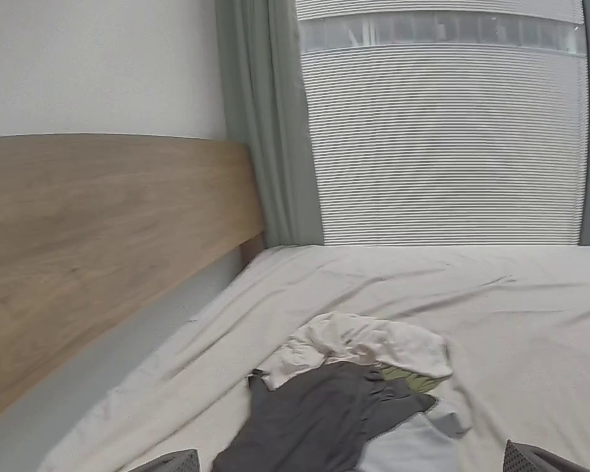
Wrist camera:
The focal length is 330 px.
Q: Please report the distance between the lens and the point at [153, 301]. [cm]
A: Roughly 75.2 cm
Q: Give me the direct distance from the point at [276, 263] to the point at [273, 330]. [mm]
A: Roughly 518 mm
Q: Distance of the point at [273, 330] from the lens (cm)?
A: Roughly 73.5 cm
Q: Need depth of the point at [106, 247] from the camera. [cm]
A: Roughly 64.1 cm
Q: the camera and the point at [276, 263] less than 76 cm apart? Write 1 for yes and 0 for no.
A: 0
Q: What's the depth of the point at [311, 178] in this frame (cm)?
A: Roughly 141.1 cm
